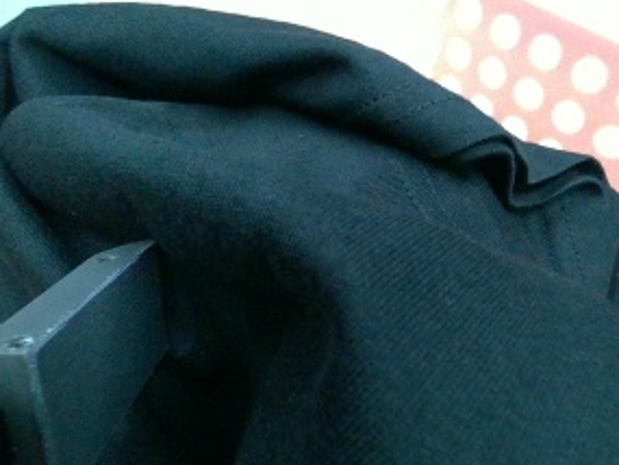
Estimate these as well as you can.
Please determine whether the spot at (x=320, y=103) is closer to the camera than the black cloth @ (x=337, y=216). No
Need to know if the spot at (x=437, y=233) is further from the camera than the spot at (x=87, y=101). No
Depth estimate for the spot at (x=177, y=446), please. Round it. 0.09 m
